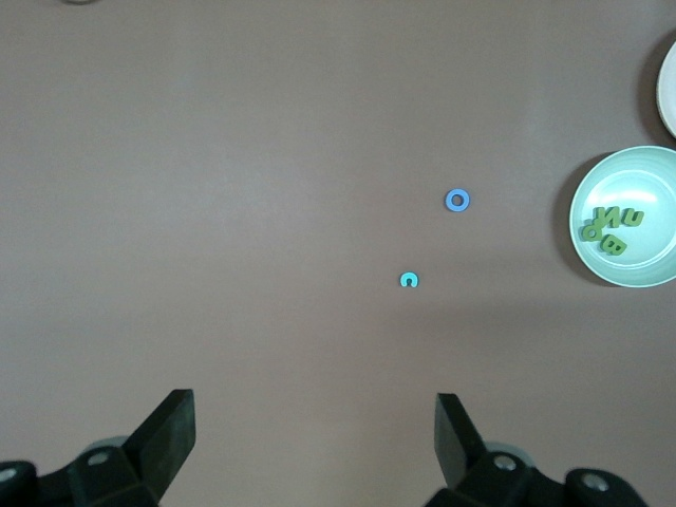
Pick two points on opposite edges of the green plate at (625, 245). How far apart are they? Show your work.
Real span ≈ 19.2 cm
Edge pixels: (622, 150), (622, 285)
Span in pixels = 285 - 150 = 135 px
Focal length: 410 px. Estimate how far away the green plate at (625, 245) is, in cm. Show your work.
Depth = focal length * real span / span in pixels = 410 * 19.2 / 135 = 58.3 cm
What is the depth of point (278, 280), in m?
0.629
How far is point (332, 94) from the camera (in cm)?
60.0
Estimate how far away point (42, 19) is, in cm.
61.0
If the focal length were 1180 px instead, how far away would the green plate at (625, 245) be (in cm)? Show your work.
Depth = focal length * real span / span in pixels = 1180 * 19.2 / 135 = 167.8 cm
